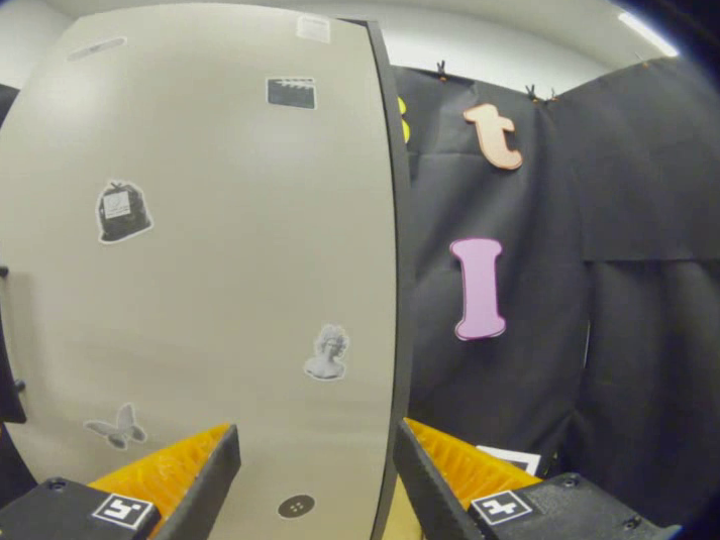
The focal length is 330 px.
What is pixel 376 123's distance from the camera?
0.258m

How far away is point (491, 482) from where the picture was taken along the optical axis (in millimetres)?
80

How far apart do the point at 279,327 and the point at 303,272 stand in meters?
0.046

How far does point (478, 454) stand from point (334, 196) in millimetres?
205

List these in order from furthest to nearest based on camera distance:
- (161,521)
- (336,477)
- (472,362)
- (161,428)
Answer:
1. (472,362)
2. (336,477)
3. (161,428)
4. (161,521)

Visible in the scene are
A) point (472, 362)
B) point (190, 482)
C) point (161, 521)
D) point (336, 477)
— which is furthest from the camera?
point (472, 362)

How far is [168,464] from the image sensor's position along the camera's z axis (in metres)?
0.080

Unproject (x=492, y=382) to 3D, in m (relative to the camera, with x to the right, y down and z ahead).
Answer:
(0.396, 0.350, 0.827)

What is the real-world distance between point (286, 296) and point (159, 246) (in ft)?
0.307

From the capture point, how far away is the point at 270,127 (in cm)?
21.6

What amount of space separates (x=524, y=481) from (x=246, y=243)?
20.9 cm

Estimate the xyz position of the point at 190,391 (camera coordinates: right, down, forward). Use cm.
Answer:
(-11.0, 9.0, 17.6)

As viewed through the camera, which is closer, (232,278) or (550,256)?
(232,278)

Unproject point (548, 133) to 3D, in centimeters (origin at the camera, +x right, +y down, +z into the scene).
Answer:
(76.3, -61.9, 100.1)

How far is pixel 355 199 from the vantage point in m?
0.241

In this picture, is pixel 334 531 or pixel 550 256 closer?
pixel 334 531

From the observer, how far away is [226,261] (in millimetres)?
196

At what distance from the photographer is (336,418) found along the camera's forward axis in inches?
8.74

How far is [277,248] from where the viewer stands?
8.34 inches

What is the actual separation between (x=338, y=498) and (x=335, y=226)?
0.264 metres

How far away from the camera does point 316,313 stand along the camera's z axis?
0.725 feet

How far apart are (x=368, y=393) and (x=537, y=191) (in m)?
1.017

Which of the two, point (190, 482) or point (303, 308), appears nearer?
point (190, 482)
